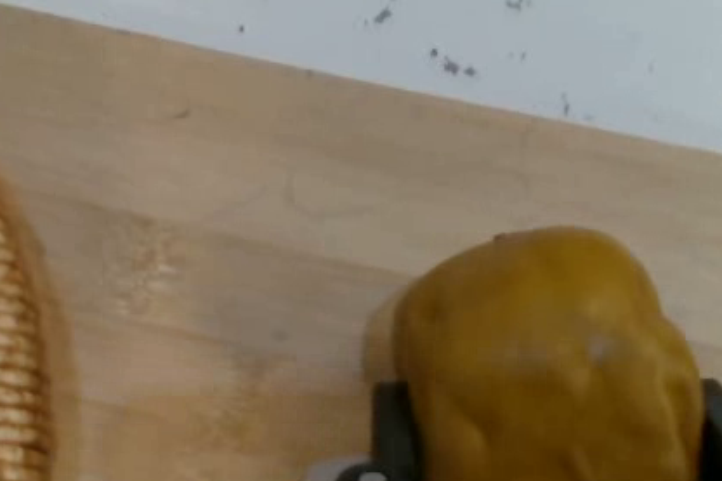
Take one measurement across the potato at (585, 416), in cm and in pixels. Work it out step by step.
Actual span ≈ 4.4 cm
Edge pixels: (421, 435), (704, 403)
Apparent span = √((704 - 421)² + (435 - 403)²) = 285 px
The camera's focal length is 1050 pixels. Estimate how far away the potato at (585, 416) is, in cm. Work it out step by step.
Distance from the camera = focal length × actual span / apparent span = 1050 × 4.4 / 285 = 16.2 cm
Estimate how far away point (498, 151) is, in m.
0.249
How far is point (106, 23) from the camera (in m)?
0.285
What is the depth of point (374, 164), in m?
0.249
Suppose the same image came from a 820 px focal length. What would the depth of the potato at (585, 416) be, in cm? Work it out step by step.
Distance from the camera = focal length × actual span / apparent span = 820 × 4.4 / 285 = 12.7 cm
